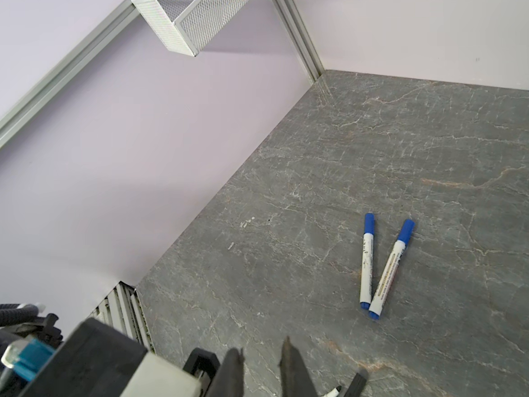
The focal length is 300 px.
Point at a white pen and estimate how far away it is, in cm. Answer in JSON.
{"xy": [405, 234], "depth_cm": 42.3}
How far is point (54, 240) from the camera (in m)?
0.633
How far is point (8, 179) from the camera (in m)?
0.562
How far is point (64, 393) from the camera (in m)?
0.087
